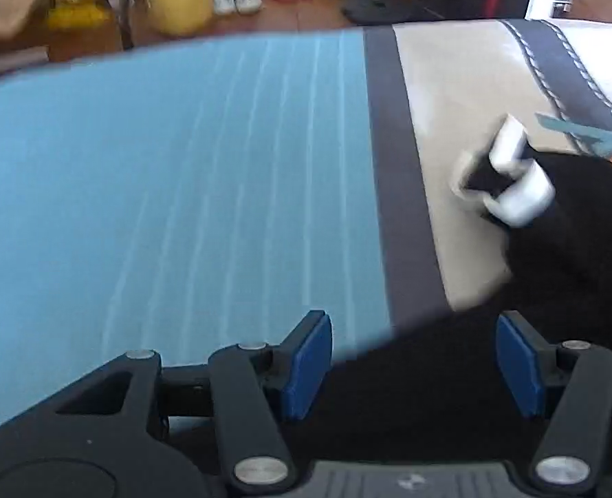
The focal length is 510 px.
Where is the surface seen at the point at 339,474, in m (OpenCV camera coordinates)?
(0.003, 0.030, 0.064)

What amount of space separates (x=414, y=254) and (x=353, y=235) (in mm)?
41

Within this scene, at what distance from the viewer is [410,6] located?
1.393m

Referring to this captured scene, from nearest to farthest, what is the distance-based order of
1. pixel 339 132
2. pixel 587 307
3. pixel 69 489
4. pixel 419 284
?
1. pixel 69 489
2. pixel 587 307
3. pixel 419 284
4. pixel 339 132

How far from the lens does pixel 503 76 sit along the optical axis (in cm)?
42.8

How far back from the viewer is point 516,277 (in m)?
0.276

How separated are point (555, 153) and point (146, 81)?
0.376m

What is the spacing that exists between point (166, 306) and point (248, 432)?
0.806ft

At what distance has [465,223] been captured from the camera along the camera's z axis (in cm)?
32.0

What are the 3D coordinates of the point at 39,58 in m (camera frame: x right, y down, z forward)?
(-0.854, -0.552, 1.358)

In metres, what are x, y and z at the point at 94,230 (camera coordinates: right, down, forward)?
(-0.155, -0.011, 0.351)

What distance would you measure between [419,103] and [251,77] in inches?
6.16

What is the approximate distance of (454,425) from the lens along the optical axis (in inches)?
8.95

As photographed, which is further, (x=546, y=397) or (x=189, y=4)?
(x=189, y=4)

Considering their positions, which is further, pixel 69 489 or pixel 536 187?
pixel 536 187

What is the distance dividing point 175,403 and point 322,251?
22.9cm

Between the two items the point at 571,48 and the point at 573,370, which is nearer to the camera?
the point at 573,370

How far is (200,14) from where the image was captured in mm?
1394

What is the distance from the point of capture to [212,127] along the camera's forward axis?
1.357 ft

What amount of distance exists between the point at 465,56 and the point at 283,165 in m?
0.224

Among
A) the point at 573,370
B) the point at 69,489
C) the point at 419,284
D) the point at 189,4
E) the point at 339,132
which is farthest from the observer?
the point at 189,4

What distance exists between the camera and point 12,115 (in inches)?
18.23

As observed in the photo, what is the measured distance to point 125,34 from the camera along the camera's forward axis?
51.14 inches
